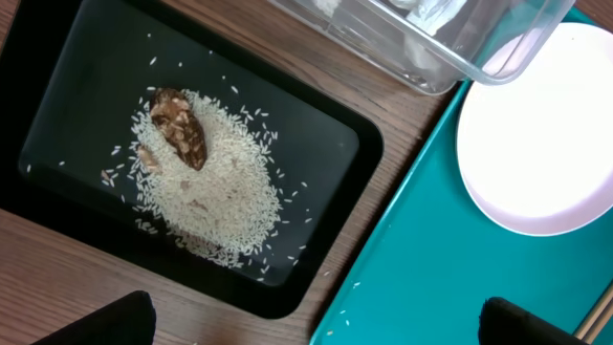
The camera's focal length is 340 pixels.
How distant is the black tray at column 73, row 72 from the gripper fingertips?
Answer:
28.6 centimetres.
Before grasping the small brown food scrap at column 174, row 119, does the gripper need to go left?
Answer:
Yes.
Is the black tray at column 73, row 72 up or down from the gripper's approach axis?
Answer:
Up.
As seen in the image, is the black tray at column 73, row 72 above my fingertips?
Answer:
Yes.
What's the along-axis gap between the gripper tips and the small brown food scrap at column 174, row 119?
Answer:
18.7 centimetres.
